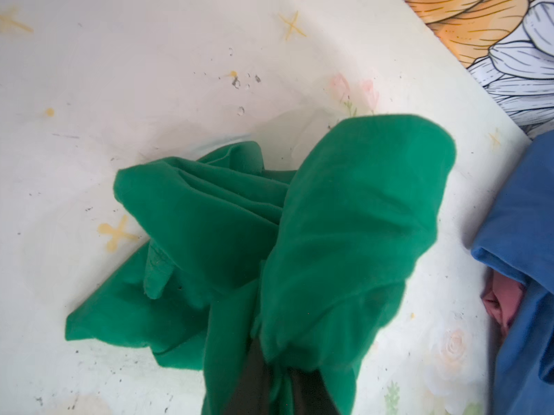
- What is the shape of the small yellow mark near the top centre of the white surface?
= The small yellow mark is shaped like a cross.
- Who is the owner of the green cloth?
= The owner of the green cloth cannot be determined from the photo.
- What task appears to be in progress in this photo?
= A gripper appears to be handling a piece of fabric, possibly in order to fold or sort it.
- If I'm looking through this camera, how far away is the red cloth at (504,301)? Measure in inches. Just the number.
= 11.5
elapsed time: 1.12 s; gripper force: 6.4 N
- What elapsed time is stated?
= The stated elapsed time is 1.12 s.
